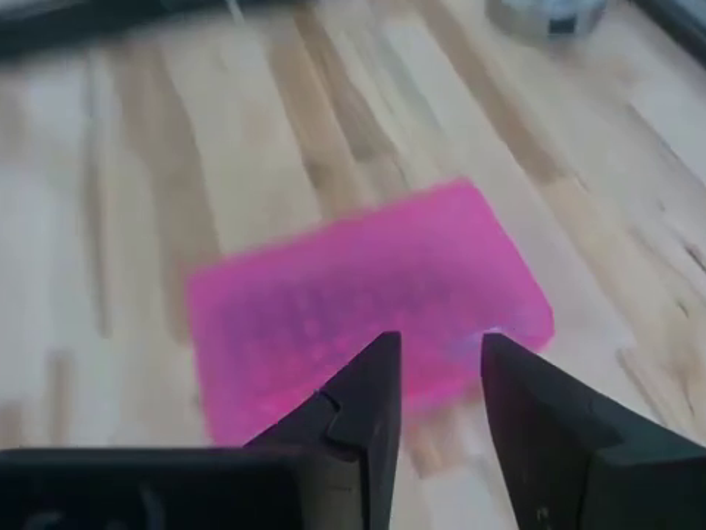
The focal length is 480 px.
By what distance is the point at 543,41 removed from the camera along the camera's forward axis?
0.485 metres

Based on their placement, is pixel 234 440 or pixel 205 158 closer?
pixel 234 440

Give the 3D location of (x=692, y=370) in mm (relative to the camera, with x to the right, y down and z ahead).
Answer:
(229, 71, 300)

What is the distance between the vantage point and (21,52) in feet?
1.841

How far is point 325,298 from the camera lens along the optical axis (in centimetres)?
29.0

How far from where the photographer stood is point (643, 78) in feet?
1.454

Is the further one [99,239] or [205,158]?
[205,158]

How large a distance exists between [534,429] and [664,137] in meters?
0.437

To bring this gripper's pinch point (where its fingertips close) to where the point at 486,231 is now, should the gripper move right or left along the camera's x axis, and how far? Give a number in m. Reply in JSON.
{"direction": "right", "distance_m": 0.065}

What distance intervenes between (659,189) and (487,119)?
161 mm

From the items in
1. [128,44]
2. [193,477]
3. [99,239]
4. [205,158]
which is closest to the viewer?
[193,477]

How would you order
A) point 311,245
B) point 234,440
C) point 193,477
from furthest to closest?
point 311,245, point 234,440, point 193,477

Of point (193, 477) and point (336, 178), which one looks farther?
point (336, 178)

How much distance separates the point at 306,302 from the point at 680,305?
26.6cm

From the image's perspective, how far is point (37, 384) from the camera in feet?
1.166

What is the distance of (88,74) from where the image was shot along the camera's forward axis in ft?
1.756

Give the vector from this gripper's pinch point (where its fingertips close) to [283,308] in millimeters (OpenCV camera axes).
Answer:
(-61, 6, 183)

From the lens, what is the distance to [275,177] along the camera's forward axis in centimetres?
43.0

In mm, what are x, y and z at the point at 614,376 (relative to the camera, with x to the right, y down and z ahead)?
(175, 75, 305)

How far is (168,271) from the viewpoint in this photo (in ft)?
1.286

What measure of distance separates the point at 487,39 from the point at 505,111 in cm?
11.1

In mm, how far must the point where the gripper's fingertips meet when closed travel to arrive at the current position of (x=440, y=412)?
219

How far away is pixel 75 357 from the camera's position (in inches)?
14.28

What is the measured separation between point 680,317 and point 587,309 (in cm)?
6.5

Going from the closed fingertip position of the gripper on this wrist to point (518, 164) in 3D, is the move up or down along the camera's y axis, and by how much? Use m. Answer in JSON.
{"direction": "up", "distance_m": 0.107}

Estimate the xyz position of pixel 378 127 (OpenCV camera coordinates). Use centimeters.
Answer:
(2.5, -12.8, 44.8)

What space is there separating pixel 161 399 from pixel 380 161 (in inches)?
10.10
